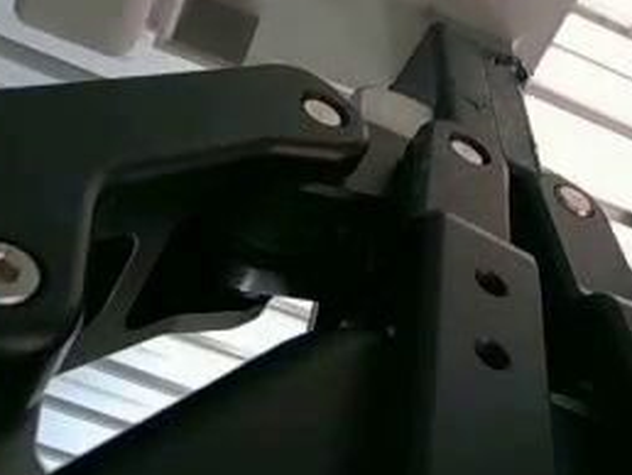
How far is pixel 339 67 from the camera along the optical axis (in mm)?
384

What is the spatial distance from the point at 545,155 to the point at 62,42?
0.207m

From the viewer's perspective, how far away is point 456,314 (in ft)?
0.291

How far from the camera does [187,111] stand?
0.104 metres

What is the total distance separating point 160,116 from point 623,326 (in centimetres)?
5.2

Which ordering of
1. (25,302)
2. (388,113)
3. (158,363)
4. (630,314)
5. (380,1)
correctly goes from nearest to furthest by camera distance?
1. (25,302)
2. (630,314)
3. (388,113)
4. (380,1)
5. (158,363)

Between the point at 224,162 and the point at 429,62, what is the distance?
69mm

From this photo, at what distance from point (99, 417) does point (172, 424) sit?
0.474 metres

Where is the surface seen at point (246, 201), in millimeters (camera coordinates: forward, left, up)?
(109, 8, 4)

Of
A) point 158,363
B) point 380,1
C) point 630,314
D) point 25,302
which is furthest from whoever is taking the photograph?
point 158,363

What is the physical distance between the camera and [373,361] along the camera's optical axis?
91 mm

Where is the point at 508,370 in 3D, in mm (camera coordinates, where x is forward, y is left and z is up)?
(85, -17, -12)

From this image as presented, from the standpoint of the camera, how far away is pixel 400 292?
98 mm

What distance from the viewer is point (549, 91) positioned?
38.9 cm

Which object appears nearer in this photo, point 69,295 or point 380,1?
point 69,295

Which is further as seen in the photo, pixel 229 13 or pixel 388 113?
pixel 229 13

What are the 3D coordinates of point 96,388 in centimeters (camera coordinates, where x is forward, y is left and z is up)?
(51.9, 11.1, -7.6)

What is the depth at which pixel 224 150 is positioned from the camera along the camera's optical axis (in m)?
0.101

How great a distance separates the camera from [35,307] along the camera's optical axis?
0.246 feet

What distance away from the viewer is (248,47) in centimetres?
36.1

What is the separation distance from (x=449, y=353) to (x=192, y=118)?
3.9cm

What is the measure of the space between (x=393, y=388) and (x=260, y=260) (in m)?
0.032
